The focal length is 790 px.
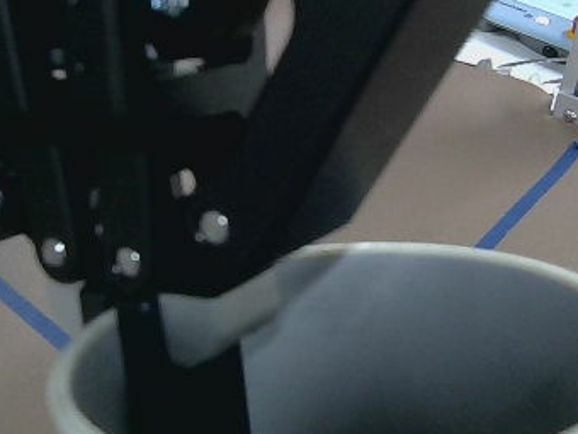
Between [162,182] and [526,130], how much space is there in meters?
0.49

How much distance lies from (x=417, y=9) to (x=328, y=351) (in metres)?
0.08

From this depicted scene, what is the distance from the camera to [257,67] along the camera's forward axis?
138 millimetres

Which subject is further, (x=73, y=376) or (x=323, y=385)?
(x=323, y=385)

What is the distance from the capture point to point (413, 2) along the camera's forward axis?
0.323 feet

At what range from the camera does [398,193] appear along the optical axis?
0.53 meters

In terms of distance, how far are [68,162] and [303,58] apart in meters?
0.06

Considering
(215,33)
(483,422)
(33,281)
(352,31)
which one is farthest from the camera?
(33,281)

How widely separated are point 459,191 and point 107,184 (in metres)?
0.42

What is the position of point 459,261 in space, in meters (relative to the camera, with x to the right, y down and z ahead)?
(0.032, 0.008, 0.149)

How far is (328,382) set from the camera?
165 millimetres

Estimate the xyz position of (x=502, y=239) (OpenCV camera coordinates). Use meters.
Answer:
(0.134, 0.014, 0.496)

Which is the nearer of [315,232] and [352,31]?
[352,31]

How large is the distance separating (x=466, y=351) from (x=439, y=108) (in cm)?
47.5

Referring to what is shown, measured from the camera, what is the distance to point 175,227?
0.14 m

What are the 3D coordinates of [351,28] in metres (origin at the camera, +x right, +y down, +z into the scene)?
(0.008, -0.025, 0.104)

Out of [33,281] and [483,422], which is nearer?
[483,422]

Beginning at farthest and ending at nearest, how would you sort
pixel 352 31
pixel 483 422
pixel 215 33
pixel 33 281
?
pixel 33 281 → pixel 483 422 → pixel 215 33 → pixel 352 31

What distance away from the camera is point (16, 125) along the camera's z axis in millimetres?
144

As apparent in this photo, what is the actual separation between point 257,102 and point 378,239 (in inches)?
15.08

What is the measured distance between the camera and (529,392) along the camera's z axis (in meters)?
0.14

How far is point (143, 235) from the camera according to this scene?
0.14 metres

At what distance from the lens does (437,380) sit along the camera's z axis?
0.509 ft
